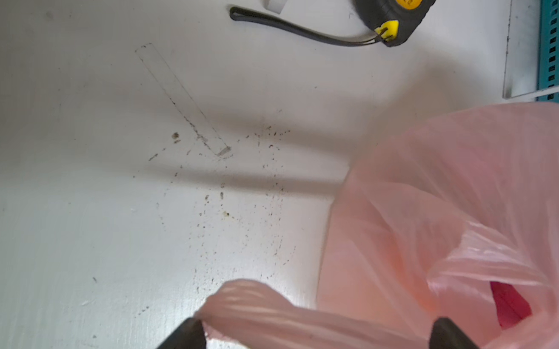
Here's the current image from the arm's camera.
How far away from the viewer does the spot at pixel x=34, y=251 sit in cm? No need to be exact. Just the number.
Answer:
20
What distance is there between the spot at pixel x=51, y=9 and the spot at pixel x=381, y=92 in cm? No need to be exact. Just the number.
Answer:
24
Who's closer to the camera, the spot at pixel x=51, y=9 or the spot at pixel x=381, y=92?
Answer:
spot at pixel x=51, y=9
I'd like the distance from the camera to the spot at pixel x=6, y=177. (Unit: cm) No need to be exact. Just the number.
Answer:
19
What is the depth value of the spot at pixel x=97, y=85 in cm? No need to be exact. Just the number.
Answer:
20
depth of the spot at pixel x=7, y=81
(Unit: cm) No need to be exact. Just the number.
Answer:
19
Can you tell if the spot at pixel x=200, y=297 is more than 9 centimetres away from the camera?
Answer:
Yes
